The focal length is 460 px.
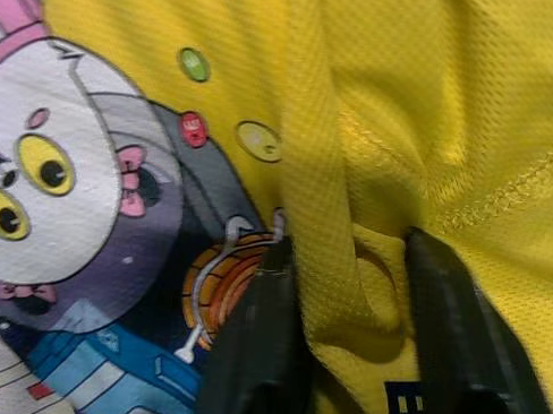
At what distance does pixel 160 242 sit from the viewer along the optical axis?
101 millimetres

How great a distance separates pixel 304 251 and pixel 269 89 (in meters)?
0.03

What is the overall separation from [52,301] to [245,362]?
64mm

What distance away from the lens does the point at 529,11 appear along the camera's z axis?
79mm

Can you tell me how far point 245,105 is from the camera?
90 mm

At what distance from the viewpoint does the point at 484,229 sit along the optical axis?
102 mm

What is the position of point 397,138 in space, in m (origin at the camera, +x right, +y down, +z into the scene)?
(0.023, -0.013, 0.088)

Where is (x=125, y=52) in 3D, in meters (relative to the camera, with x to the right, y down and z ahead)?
(-0.030, -0.030, 0.090)

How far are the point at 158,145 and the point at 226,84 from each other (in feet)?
0.07

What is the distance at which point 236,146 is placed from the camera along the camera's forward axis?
0.310 ft

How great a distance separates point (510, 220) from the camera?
0.10m

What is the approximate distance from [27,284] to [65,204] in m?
0.02

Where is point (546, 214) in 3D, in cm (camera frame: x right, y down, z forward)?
(6.0, 0.2, 10.0)

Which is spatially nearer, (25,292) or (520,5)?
(520,5)

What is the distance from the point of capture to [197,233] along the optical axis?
10.1cm

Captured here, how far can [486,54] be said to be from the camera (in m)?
0.08

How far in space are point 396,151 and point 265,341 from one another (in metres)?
0.04

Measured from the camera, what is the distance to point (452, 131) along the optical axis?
93 mm

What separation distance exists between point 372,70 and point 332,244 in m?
0.03
